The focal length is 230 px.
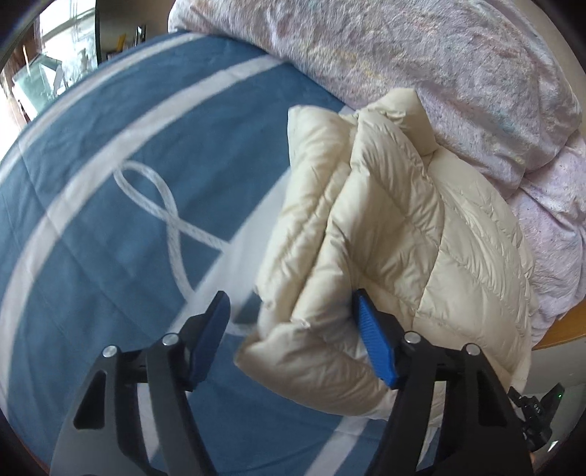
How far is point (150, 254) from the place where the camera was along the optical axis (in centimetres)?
11.5

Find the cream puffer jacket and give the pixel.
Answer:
[385, 234]

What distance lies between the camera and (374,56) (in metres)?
0.185

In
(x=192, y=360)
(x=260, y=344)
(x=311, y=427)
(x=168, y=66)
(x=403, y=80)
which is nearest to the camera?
(x=192, y=360)

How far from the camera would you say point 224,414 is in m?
0.099

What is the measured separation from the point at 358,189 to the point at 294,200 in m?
0.033

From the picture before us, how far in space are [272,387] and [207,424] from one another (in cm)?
5.7

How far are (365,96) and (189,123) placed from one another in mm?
191

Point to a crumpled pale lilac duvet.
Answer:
(420, 62)

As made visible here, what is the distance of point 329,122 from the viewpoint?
0.136 metres

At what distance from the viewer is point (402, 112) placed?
150mm

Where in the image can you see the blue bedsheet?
(91, 227)

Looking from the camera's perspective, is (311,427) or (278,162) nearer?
(311,427)

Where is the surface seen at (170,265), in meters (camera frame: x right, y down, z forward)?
(-0.071, 0.015, 0.118)

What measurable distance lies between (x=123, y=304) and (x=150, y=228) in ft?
0.162

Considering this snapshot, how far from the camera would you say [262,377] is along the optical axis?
0.290 feet

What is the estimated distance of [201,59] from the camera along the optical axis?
18.4cm

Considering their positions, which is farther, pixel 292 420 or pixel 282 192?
pixel 282 192

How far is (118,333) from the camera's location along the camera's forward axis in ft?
0.302

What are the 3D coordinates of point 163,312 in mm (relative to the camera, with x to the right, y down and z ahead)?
(-73, 41, 108)
